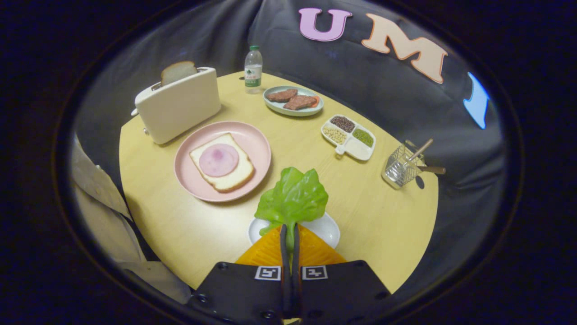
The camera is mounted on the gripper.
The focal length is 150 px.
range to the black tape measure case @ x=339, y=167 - not found
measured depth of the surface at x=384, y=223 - 28.4 centimeters
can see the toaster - true
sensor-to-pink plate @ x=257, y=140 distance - 33.4 centimeters
